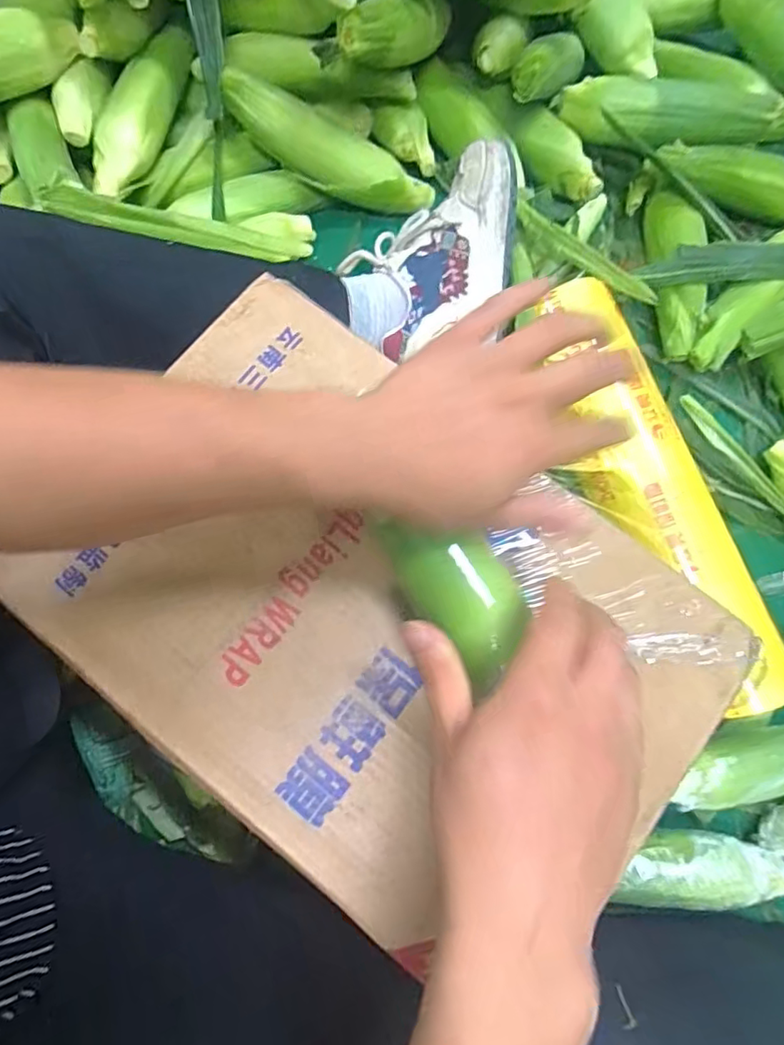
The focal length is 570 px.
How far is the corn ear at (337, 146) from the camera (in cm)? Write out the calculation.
Opposite edges: (222, 77), (431, 205)
Actual size ≈ 26.0 cm
Apparent size = √((431 - 222)² + (205 - 77)²) = 245 px
Depth = focal length · actual size / apparent size = 570 · 26.0 / 245 = 60.5 cm
